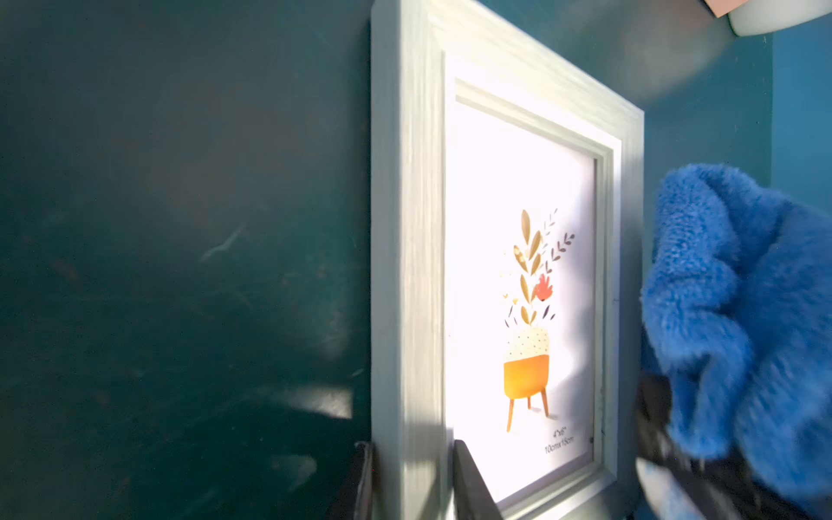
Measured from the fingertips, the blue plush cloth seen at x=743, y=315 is 11.5 cm away.
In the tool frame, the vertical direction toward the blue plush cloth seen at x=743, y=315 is up.
